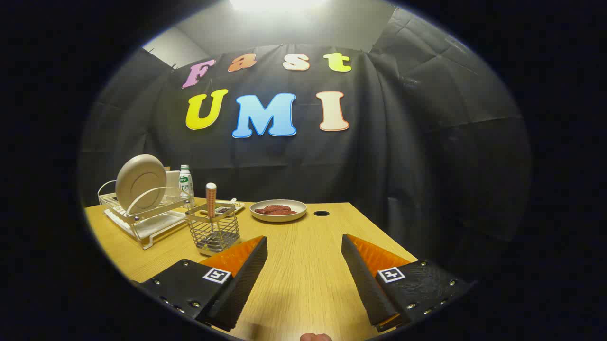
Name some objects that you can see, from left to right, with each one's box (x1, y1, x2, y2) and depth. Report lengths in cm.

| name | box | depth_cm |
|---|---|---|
| white bottle | [179, 165, 195, 209] | 48.3 |
| yellow letter | [185, 89, 228, 130] | 70.9 |
| utensil with wooden handle | [205, 182, 217, 232] | 17.1 |
| blue letter | [232, 93, 296, 138] | 76.4 |
| white shallow bowl | [249, 199, 307, 222] | 54.9 |
| orange letter | [283, 54, 310, 71] | 76.5 |
| orange letter | [316, 91, 349, 131] | 78.3 |

